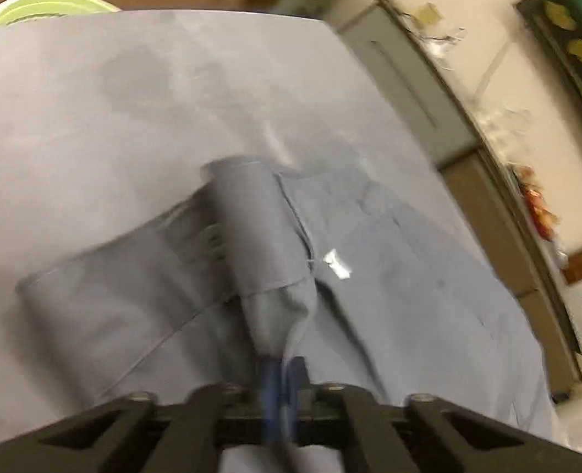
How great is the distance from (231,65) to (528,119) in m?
1.422

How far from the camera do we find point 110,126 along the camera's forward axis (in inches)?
7.80

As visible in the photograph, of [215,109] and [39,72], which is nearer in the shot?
[39,72]

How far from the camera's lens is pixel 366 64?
1384mm

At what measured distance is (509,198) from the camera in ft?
4.367

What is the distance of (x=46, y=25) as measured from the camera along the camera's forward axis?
19.1cm

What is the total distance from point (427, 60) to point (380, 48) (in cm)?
17.3

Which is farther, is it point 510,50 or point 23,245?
point 510,50

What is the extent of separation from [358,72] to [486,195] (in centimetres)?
101.6

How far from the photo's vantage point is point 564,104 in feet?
4.498

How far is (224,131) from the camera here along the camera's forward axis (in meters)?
0.263

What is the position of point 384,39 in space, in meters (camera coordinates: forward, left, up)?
(1.316, -0.328, 0.700)

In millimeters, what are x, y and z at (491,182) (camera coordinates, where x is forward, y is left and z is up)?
(1332, -707, 204)

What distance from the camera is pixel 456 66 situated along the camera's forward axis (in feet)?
5.001

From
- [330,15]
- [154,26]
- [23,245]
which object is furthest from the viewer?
[330,15]

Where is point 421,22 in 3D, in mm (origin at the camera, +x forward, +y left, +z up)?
(1433, -517, 865)

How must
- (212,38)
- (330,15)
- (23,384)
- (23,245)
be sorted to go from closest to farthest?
(23,384), (23,245), (212,38), (330,15)

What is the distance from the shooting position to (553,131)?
4.727ft

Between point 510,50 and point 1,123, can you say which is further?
point 510,50

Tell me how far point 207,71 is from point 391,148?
26.1 cm

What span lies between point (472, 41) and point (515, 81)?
0.239 m

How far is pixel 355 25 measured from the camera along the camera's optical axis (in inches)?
52.74

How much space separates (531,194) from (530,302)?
415 millimetres
